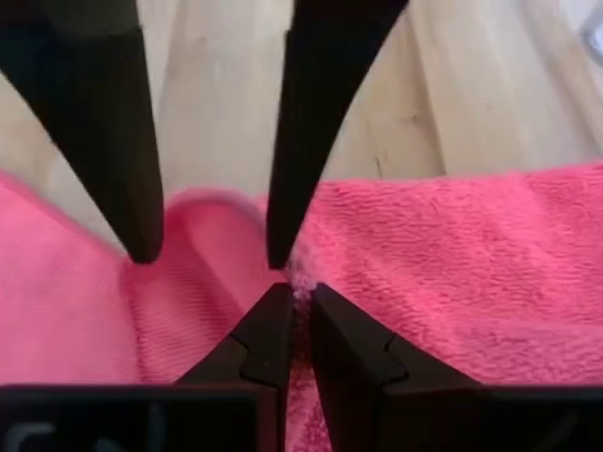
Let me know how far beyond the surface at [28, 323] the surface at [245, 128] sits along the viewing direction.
55 millimetres.
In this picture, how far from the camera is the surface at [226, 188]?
177 millimetres.
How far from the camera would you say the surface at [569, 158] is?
207 millimetres.
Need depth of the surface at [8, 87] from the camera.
194 millimetres.
